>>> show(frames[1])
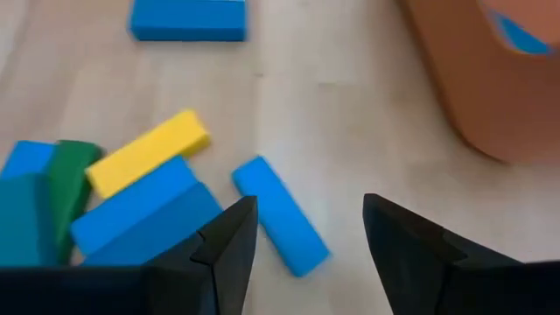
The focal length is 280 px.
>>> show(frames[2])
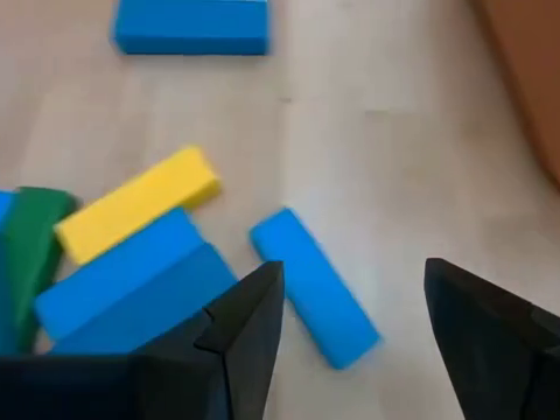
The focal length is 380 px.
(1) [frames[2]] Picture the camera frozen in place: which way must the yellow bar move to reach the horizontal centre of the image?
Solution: right
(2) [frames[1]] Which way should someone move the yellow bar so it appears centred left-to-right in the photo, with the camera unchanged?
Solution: right
